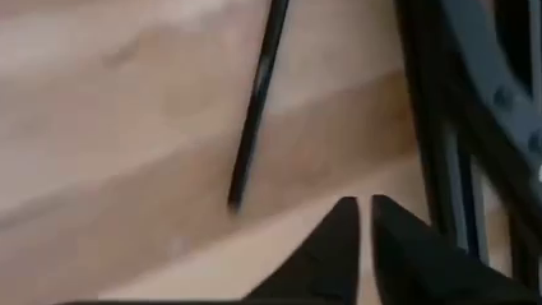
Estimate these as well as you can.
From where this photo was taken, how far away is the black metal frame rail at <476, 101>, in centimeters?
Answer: 13.2 centimetres
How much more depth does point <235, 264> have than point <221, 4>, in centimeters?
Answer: 3.5 centimetres
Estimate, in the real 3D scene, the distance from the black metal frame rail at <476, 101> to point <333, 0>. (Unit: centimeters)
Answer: 6.5 centimetres
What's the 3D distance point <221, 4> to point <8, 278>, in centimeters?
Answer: 11.7 centimetres
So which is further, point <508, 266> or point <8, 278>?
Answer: point <508, 266>
